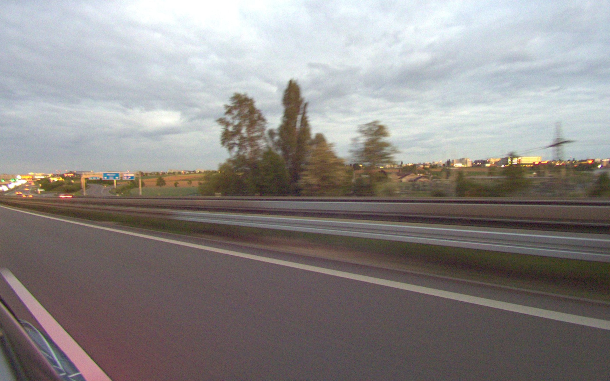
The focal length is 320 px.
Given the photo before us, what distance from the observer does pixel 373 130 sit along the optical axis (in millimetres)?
67972

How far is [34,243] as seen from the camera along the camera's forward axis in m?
9.88

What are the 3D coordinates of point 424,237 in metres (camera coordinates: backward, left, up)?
(-5.75, -2.26, -0.85)

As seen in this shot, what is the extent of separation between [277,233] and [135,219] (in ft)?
30.8

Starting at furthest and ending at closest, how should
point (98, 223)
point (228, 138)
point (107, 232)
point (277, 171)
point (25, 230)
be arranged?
point (228, 138)
point (277, 171)
point (98, 223)
point (25, 230)
point (107, 232)

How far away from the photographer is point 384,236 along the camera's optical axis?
630 centimetres

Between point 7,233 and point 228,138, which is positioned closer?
point 7,233

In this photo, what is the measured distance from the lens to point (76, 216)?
2157 cm

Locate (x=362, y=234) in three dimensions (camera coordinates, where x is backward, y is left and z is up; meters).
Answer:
(-6.60, -1.29, -0.91)

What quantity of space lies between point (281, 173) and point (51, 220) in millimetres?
52267

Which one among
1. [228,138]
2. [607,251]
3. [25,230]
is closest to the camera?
[607,251]

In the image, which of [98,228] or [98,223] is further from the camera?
[98,223]

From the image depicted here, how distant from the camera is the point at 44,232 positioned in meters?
13.2

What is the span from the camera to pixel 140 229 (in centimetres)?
1305

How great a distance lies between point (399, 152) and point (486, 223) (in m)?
58.2

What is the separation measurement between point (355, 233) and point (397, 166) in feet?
201

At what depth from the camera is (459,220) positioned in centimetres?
792

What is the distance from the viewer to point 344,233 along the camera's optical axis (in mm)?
6901

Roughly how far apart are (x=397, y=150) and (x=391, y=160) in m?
2.15

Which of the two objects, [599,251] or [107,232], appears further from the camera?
[107,232]

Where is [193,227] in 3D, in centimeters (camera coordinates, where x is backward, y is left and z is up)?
(-1214, 408, -142)

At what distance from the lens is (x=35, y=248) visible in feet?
29.4

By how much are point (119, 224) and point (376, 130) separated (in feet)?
184
